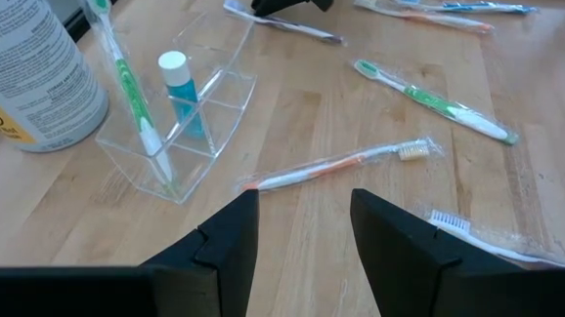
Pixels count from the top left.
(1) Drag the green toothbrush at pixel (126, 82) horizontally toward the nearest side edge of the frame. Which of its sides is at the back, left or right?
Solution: right
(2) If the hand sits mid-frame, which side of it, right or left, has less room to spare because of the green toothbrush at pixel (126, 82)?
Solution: left
